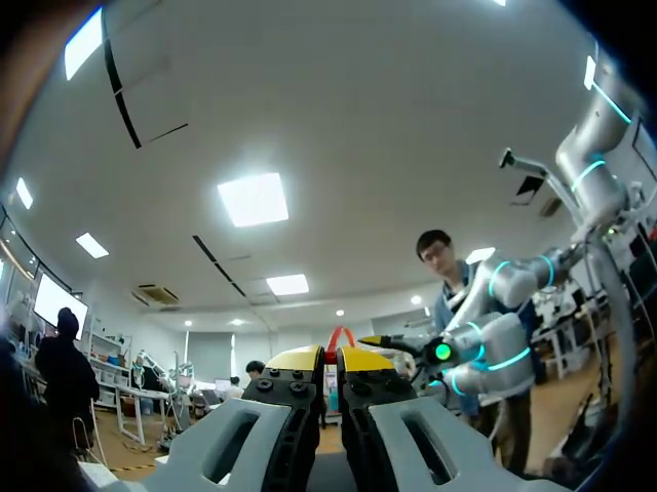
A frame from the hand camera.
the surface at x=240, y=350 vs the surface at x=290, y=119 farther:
surface at x=240, y=350
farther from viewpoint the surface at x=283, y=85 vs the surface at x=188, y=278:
surface at x=188, y=278
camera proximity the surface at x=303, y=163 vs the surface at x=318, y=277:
surface at x=303, y=163
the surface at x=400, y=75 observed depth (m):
1.10
